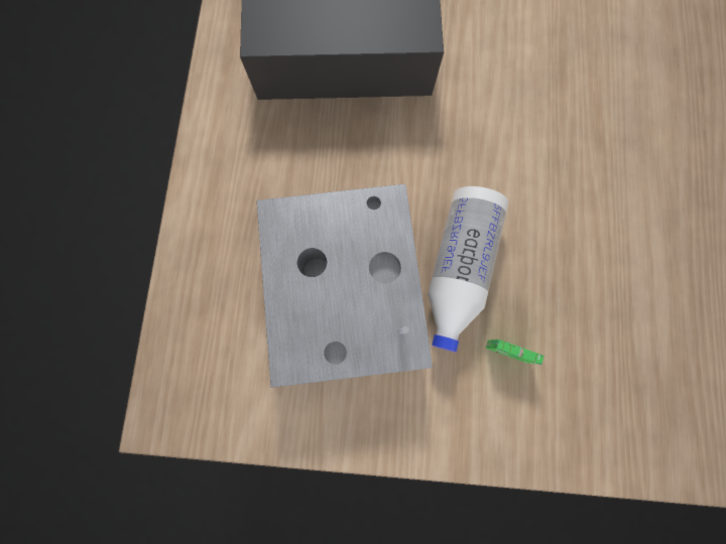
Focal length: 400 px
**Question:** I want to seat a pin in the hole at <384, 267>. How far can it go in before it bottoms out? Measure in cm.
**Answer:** 1.5

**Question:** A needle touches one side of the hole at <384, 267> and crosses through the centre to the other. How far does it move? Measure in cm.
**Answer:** 3.7

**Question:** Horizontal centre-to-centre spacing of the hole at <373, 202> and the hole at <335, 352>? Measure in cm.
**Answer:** 17.7

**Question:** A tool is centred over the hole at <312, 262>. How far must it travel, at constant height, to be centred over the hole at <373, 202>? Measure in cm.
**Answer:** 10.0

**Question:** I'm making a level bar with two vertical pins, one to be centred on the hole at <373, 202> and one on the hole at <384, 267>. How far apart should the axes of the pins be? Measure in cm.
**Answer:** 7.8

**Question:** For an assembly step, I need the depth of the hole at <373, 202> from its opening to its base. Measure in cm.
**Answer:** 1.4

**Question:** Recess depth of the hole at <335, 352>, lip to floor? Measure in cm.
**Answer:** 1.5

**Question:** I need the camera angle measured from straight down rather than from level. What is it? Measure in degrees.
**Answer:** 10

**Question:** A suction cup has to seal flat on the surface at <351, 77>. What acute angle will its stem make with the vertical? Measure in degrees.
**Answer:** 90

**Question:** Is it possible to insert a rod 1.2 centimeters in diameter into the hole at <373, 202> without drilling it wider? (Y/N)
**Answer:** Y

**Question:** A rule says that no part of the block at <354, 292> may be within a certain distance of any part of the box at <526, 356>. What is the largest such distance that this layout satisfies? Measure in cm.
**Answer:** 8.3

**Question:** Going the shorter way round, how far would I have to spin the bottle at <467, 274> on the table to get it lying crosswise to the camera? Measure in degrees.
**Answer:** 74

